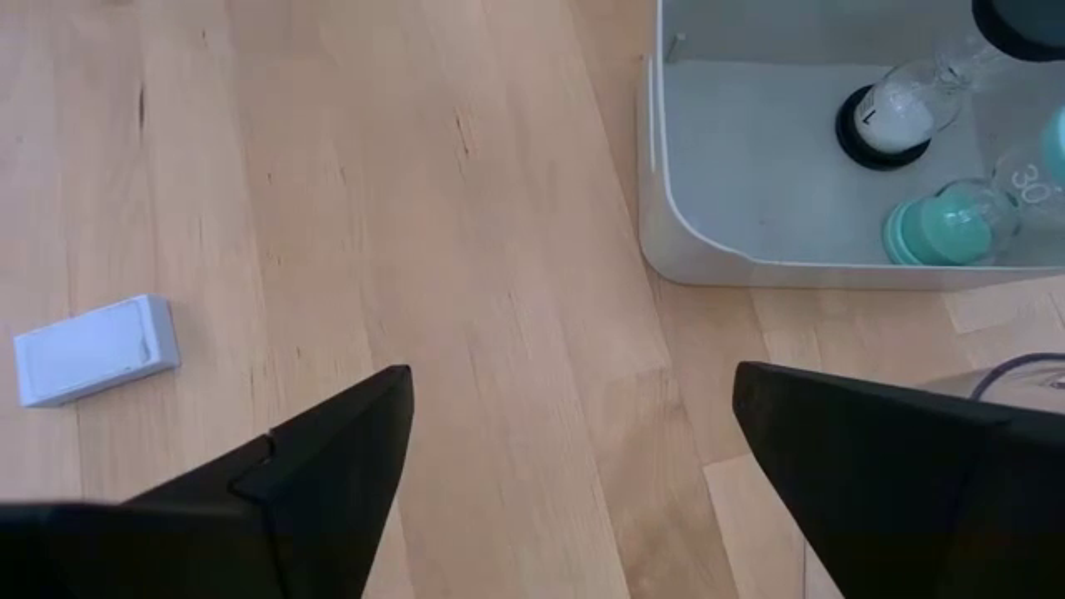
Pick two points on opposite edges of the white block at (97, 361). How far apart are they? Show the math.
True size ≈ 3.6 cm
Endpoints: (82, 315), (106, 388)
Size in the image = sqrt((106 - 82)^2 + (388 - 315)^2) = 77 px
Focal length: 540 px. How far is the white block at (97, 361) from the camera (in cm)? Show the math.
Distance = focal length * true size / size in the image = 540 * 3.6 / 77 = 25.2 cm
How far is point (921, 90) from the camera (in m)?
0.241
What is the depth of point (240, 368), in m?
0.260
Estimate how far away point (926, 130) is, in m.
0.252
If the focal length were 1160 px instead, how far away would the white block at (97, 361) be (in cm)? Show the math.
Distance = focal length * true size / size in the image = 1160 * 3.6 / 77 = 54.2 cm
